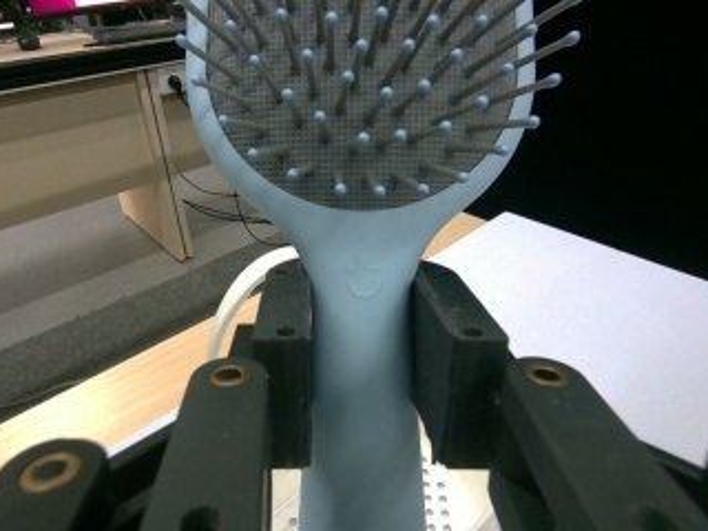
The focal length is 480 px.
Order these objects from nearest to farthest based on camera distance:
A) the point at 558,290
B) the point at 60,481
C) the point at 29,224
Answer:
the point at 60,481 < the point at 558,290 < the point at 29,224

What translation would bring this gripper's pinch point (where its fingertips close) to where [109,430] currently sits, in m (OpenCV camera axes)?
(-0.184, 0.116, 0.231)

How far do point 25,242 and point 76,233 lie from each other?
19.8 cm

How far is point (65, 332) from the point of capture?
141.3 cm

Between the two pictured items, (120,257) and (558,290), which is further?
(120,257)

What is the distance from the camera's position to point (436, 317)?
84 millimetres

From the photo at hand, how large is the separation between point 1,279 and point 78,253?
27.4 centimetres

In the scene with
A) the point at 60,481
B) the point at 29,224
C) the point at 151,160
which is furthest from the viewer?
the point at 29,224

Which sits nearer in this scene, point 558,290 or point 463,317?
point 463,317

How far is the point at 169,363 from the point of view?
1.326 feet

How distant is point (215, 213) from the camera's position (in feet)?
6.78

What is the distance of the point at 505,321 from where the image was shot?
420 mm

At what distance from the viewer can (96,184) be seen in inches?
55.91

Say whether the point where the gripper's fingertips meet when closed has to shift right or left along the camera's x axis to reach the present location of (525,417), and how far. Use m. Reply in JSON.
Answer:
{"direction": "right", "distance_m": 0.022}

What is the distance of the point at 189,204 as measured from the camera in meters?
2.13

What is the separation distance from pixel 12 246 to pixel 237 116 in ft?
7.25

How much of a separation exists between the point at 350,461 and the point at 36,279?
1.92 metres

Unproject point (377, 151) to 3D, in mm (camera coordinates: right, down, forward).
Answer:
(4, -21, 90)

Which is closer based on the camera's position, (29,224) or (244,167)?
(244,167)

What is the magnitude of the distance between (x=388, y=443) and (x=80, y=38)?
1.72 m

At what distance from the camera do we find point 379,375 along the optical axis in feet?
0.31

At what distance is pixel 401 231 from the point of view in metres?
0.09

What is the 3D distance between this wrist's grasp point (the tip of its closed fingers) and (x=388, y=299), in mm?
20

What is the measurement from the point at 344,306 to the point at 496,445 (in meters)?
0.04

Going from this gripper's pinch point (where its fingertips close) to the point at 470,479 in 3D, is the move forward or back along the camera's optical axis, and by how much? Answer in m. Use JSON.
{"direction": "forward", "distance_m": 0.173}

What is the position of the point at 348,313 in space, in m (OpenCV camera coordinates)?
(-0.001, 0.009, 0.094)

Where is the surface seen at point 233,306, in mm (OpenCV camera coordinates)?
(-50, 17, 197)
